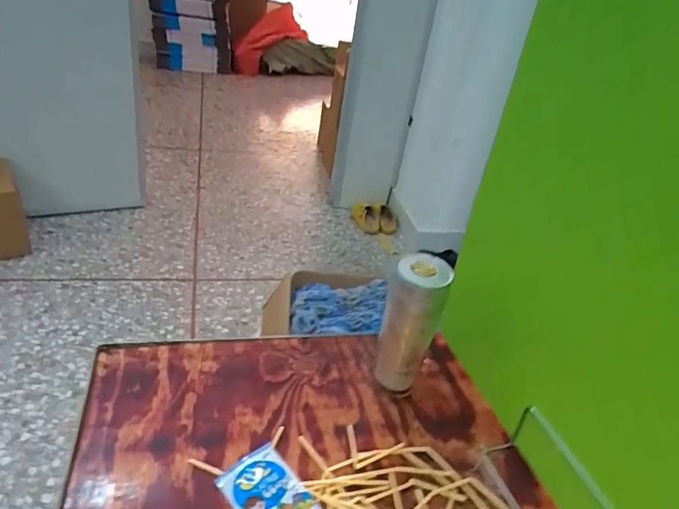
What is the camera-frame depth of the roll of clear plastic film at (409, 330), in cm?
63.9
